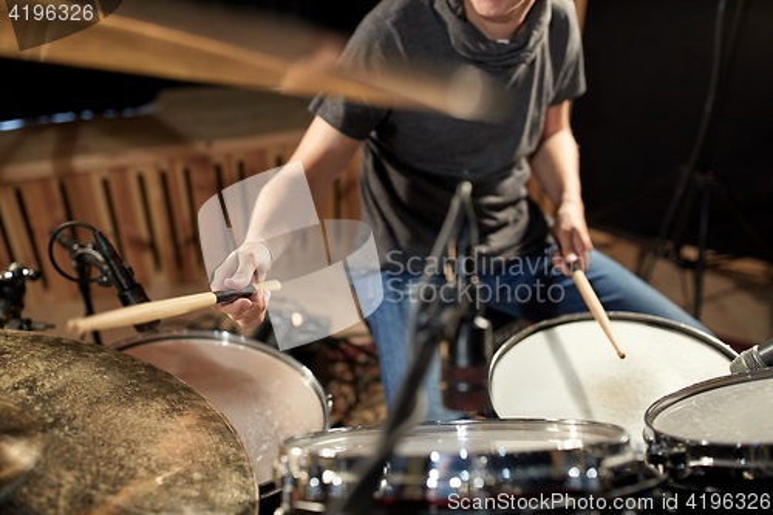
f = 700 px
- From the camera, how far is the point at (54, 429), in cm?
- approximately 105.8 centimeters
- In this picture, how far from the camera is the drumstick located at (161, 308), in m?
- approximately 1.101 meters
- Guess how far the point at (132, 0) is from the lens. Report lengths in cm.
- approximately 111.8 centimeters
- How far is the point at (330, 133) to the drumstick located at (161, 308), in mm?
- approximately 647 millimeters
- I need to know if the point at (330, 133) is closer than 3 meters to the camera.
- yes
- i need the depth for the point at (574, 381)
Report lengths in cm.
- approximately 141.7 centimeters
